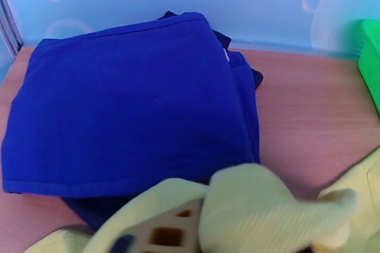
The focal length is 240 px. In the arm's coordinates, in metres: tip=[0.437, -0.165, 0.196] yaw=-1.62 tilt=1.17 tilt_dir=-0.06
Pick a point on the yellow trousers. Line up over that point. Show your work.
Yellow trousers: at (256, 214)
Going straight down, the gripper lands at: (209, 240)
Error right in the picture: about 0.009 m
Error up in the picture: about -0.007 m, ignoring height (the point only appears above the landing spot because of the viewpoint)
Picture right, in the arm's axes = (cos(yaw), sin(yaw)) = (cos(-1.62), sin(-1.62)) = (-0.049, -0.999)
Picture up, in the arm's axes = (-sin(yaw), cos(yaw)) = (0.999, -0.049)
Move = error right * picture right + error up * picture up = 0.009 * (-0.049, -0.999) + (-0.007) * (0.999, -0.049) = (-0.007, -0.009) m
Target = tip + move = (0.437, -0.165) + (-0.007, -0.009) = (0.430, -0.174) m
Distance to move = sqrt((-0.007)^2 + (-0.009)^2) = 0.011 m
Lined up before moving (within 0.02 m)? 0.011 < 0.02, so yes
